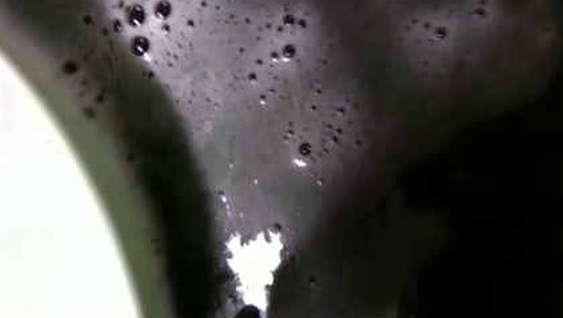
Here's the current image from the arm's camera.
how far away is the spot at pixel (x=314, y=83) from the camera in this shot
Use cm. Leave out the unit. 9.4
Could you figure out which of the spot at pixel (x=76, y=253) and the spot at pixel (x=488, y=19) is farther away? spot at pixel (x=76, y=253)
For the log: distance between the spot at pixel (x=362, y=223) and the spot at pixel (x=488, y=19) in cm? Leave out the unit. 4.9
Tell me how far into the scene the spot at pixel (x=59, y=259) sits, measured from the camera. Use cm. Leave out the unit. 11.7
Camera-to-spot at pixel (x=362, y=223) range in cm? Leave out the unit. 9.5
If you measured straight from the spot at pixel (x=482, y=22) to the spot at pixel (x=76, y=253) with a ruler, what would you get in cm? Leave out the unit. 11.0
